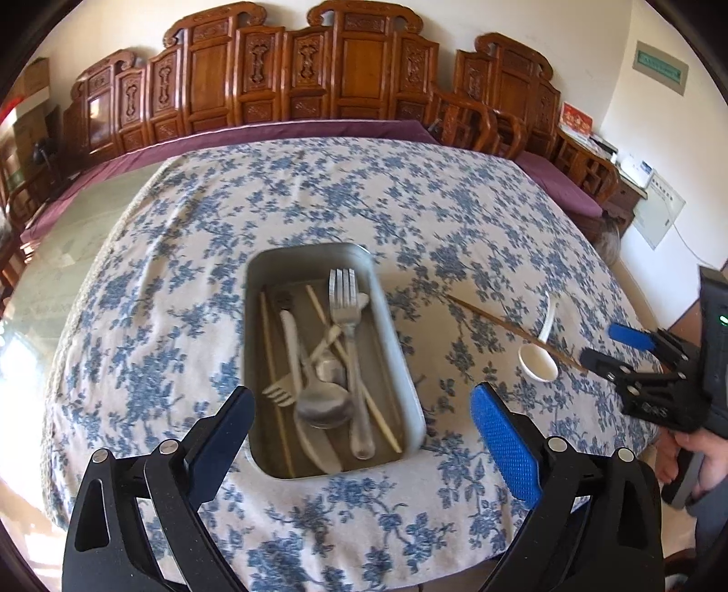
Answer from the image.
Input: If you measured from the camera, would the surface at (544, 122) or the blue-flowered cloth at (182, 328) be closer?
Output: the blue-flowered cloth at (182, 328)
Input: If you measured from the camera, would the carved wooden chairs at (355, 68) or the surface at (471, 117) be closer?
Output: the surface at (471, 117)
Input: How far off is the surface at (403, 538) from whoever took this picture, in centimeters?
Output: 16.7 centimeters
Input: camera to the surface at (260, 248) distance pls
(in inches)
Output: 13.3 inches
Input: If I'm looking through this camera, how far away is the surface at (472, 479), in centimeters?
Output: 19.9 centimeters
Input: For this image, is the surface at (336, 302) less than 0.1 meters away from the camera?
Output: no
